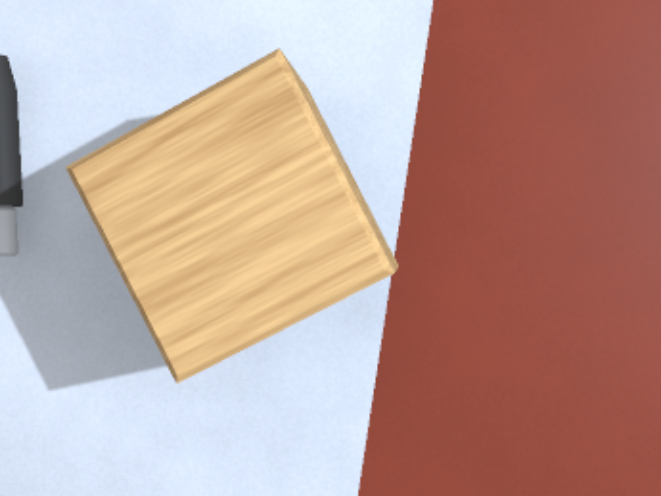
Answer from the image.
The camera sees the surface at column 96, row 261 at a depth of 0.197m.
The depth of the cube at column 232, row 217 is 0.152m.
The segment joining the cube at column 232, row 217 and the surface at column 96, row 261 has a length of 0.058m.
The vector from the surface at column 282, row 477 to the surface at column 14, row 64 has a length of 0.109m.
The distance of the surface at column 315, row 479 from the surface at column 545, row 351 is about 0.056m.
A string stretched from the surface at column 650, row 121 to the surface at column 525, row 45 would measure 0.030m.
